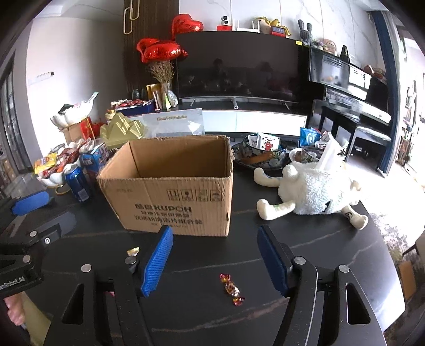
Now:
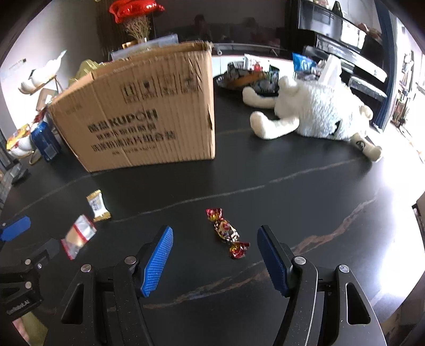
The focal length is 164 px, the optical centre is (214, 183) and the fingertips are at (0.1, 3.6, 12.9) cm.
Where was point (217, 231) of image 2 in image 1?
[226, 288]
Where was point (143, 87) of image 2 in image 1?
[184, 194]
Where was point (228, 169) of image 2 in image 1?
[237, 245]
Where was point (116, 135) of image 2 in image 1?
[158, 215]
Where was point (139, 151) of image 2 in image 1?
[173, 226]
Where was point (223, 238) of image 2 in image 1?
[229, 293]
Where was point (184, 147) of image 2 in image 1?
[207, 229]
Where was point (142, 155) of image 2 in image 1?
[175, 229]
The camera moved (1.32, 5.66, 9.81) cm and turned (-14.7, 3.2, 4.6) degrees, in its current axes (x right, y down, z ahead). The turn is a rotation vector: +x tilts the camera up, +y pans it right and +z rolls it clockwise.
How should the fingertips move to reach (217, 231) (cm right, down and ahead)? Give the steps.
Match in image 1: (226, 288)
Lens distortion: too large to triangulate
Depth ≈ 15.9 cm
Right of the camera = (x - centre x) * depth / focal length = (217 - 214) * 15.9 / 164 = 0.3 cm
Down from the camera = (y - centre y) * depth / focal length = (231 - 183) * 15.9 / 164 = 4.7 cm
Offset = (right, down, depth) - fingertips = (0.3, 4.7, 15.9) - (0.1, 3.6, 12.9) = (0.2, 1.1, 3.0) cm
If I closed now, would that point be between the fingertips? no
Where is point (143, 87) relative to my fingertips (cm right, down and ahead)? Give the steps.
Match in image 1: (184, 194)
Lens distortion: too large to triangulate
Depth ≈ 13.6 cm
Right of the camera ≈ -7.4 cm
Down from the camera ≈ -9.8 cm
Offset = (right, down, depth) - fingertips = (-7.4, -9.8, 13.6) - (0.1, 3.6, 12.9) = (-7.5, -13.4, 0.7) cm
If I closed now, would that point be between the fingertips? no
